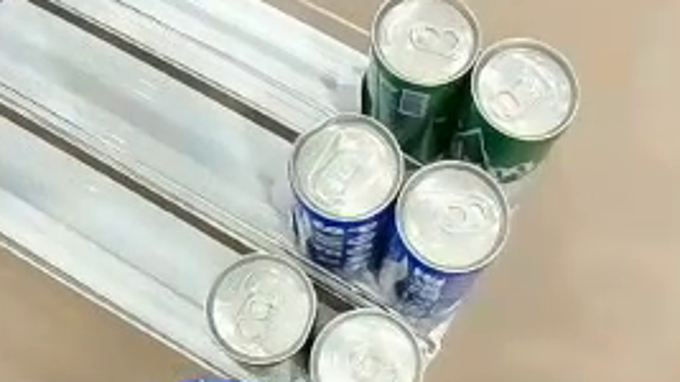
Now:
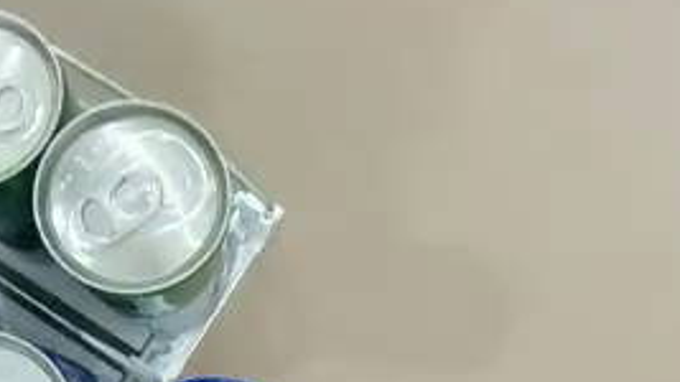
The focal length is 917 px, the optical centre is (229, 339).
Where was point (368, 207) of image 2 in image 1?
[606, 135]
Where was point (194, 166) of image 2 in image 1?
[553, 74]
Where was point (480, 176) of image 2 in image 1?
[674, 114]
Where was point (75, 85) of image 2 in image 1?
hidden
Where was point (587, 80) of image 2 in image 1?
out of view
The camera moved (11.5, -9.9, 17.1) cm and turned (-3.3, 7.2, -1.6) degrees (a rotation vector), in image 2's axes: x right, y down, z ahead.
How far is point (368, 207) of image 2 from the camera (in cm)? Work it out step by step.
Same point in image 1: (606, 135)
Lens distortion: too large to triangulate
Estimated depth ≈ 38.4 cm
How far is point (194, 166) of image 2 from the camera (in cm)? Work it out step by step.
Same point in image 1: (553, 74)
Lens distortion: too large to triangulate
Estimated depth ≈ 24.0 cm
